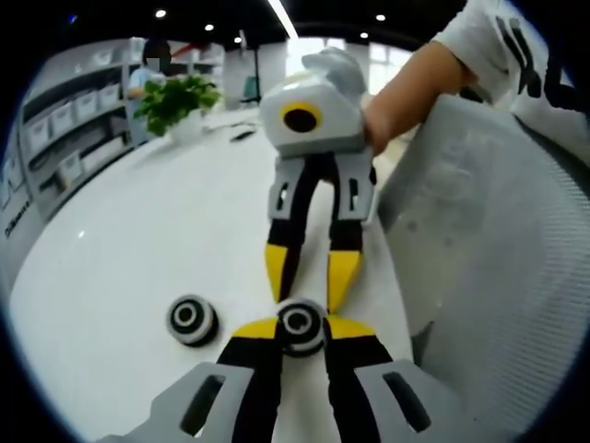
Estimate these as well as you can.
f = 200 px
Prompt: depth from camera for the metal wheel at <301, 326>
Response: It's about 120 millimetres away.

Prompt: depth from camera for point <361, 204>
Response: It's about 137 millimetres away.

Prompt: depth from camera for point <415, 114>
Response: It's about 190 millimetres away.

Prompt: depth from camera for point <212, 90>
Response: It's about 561 millimetres away.

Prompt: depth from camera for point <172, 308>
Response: It's about 123 millimetres away.

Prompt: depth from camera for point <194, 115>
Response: It's about 586 millimetres away.

